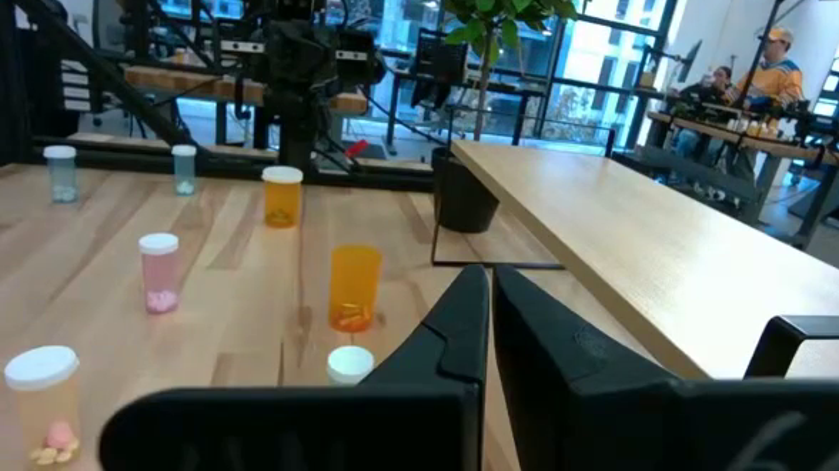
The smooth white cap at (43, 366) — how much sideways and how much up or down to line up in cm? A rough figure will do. left by 21 cm / down by 10 cm
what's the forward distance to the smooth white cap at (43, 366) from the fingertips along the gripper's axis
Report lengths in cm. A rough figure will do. 9 cm
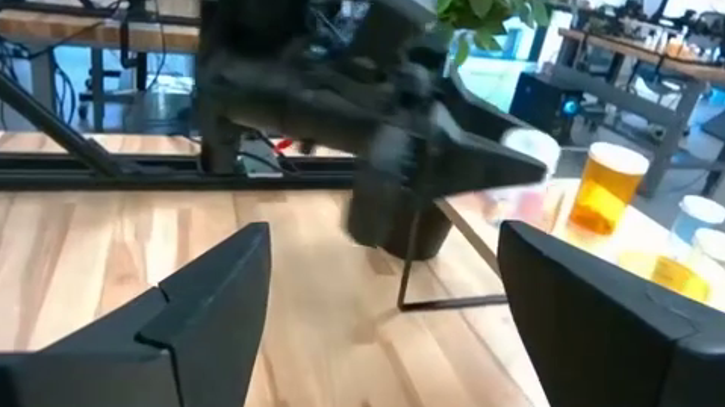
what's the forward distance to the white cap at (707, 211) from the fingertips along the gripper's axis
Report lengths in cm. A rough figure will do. 21 cm
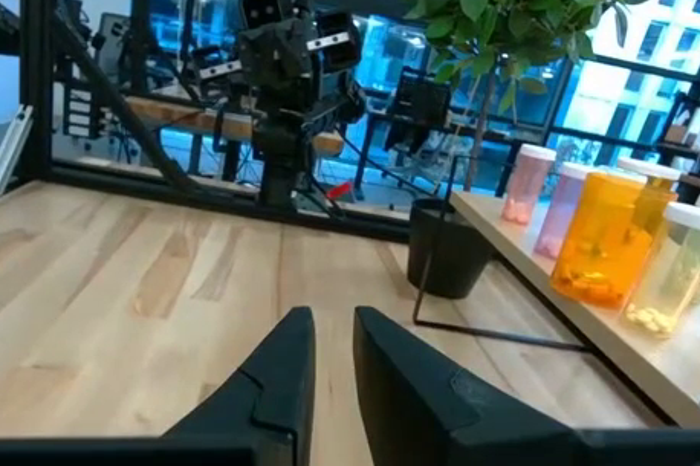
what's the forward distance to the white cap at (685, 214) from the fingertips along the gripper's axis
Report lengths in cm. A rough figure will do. 12 cm
